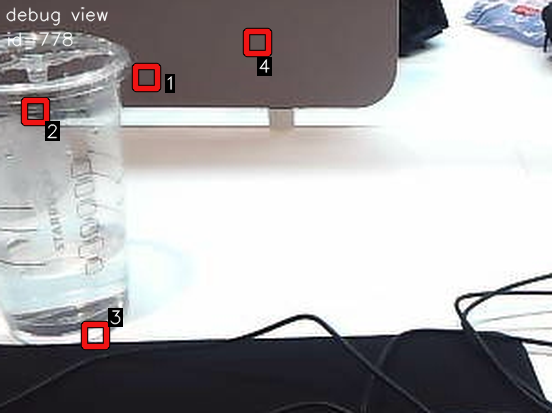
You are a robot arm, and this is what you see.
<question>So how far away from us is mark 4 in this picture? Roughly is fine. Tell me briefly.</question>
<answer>Maybe 0.71m.</answer>
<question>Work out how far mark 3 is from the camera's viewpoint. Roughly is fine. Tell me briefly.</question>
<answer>I'd estimate 0.45m.</answer>
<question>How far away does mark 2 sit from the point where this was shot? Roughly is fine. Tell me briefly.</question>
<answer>It's roughly 0.39m from the lens.</answer>
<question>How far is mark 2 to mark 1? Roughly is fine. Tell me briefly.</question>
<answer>I'd say 0.35m.</answer>
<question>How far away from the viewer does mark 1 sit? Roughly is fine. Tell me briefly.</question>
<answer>It's 0.73m away.</answer>
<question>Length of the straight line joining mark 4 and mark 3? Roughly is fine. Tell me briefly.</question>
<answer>It's about 0.34m.</answer>
